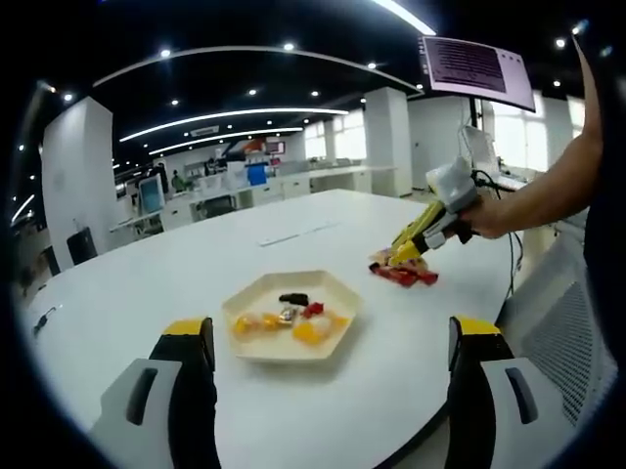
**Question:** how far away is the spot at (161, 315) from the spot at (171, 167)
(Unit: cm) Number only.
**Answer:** 740.8

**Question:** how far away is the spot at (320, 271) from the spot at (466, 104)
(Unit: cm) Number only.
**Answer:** 555.4

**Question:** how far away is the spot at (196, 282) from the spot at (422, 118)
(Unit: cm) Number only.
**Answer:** 599.4

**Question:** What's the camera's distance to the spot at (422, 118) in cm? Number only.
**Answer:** 456.1

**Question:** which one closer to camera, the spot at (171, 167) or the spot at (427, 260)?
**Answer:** spot at (427, 260)

